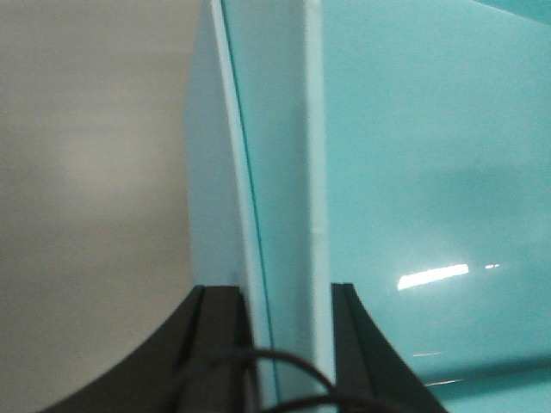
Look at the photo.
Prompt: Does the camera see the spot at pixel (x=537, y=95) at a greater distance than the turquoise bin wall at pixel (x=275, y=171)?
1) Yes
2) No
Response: 1

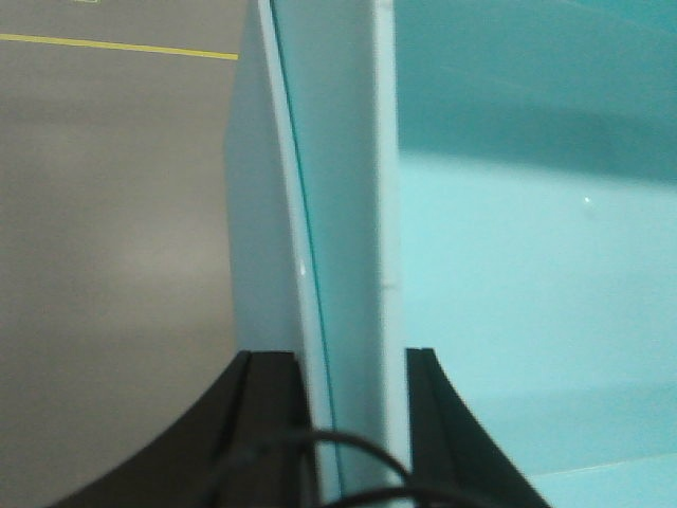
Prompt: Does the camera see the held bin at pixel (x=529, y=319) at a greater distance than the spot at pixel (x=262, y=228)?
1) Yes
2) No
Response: 1

